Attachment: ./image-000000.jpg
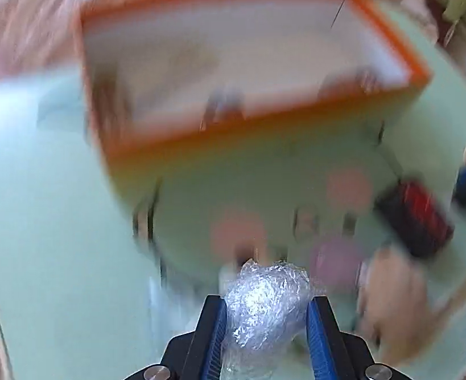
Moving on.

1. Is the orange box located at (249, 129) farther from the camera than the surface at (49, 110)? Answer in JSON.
{"answer": false}
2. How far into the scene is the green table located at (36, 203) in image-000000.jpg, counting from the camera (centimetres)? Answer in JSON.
{"answer_cm": 21.2}
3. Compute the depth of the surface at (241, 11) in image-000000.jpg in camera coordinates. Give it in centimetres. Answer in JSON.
{"answer_cm": 26.3}
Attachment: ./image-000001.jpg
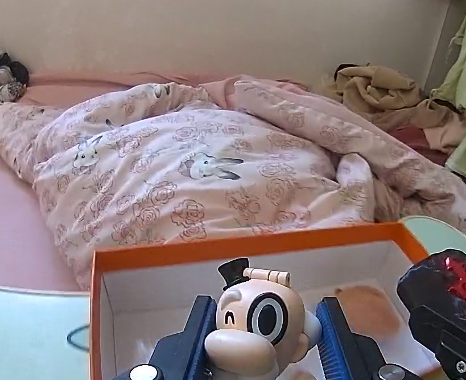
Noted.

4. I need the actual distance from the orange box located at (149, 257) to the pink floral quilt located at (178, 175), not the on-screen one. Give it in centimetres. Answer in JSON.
{"answer_cm": 20.8}
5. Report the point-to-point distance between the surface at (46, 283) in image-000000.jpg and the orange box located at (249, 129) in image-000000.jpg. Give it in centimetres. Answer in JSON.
{"answer_cm": 15.6}
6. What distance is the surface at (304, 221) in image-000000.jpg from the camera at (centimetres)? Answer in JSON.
{"answer_cm": 23.5}
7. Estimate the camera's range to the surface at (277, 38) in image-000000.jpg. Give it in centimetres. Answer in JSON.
{"answer_cm": 30.1}
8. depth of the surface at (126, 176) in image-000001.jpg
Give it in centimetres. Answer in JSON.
{"answer_cm": 45.1}
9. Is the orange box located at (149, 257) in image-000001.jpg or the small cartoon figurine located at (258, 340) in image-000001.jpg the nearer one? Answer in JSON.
{"answer": "small cartoon figurine"}
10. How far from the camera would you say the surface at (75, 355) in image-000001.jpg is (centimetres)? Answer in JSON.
{"answer_cm": 21.2}
